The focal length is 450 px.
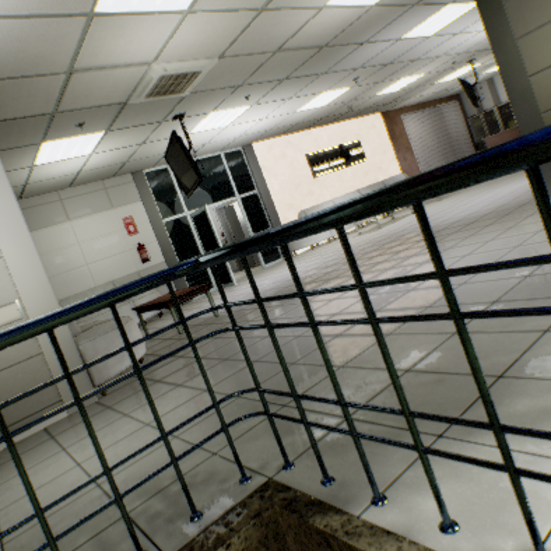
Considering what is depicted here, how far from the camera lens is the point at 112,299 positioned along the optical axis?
171cm

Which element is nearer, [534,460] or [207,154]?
[534,460]

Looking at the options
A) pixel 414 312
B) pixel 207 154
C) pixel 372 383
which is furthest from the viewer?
pixel 207 154

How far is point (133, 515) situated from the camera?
6.55ft

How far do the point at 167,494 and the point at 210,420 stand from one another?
727 millimetres

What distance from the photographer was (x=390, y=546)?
1358 millimetres

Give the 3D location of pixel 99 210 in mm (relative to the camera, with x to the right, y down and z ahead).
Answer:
(-3879, -1441, 9516)

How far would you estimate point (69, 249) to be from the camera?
9037 millimetres

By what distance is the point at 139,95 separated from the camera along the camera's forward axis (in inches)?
227

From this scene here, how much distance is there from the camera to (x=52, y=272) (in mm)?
8795

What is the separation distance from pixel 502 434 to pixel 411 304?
8.82 feet

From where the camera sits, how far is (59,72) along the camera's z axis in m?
4.46

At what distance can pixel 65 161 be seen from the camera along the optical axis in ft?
24.1

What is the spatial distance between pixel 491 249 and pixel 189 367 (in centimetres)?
320

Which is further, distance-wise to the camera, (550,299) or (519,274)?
(519,274)

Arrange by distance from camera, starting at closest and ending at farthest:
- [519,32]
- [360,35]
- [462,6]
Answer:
[519,32] → [360,35] → [462,6]

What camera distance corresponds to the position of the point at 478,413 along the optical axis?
1880 millimetres

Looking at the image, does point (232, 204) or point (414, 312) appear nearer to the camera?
point (414, 312)

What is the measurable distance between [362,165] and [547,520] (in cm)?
1420

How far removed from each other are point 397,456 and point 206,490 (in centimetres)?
85

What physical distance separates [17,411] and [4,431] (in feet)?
9.65

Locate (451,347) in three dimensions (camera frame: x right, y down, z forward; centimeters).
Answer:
(97, 40, 261)

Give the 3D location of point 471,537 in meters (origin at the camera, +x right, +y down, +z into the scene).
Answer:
(0.53, 0.72, 1.30)
